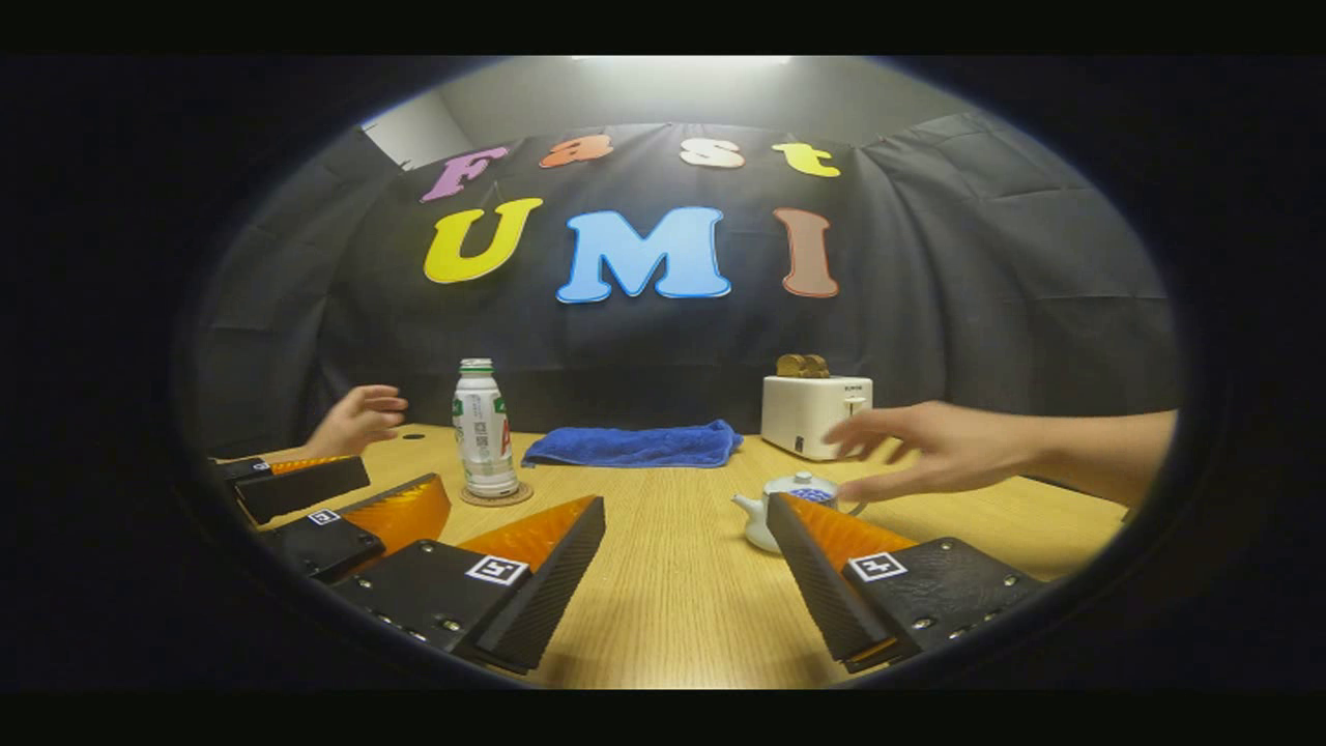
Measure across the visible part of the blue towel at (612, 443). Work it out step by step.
Physical size ≈ 35.2 cm
Opposite edges: (534, 443), (740, 443)
Size in pixels = 740 - 534 = 206 px
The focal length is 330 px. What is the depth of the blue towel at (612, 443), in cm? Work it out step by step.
Depth = focal length × physical size / size in pixels = 330 × 35.2 / 206 = 56.4 cm
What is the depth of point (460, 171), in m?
0.74
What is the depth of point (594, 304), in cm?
68.4
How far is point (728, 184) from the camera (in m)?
0.74
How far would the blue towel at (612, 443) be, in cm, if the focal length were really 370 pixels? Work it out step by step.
Depth = focal length × physical size / size in pixels = 370 × 35.2 / 206 = 63.2 cm
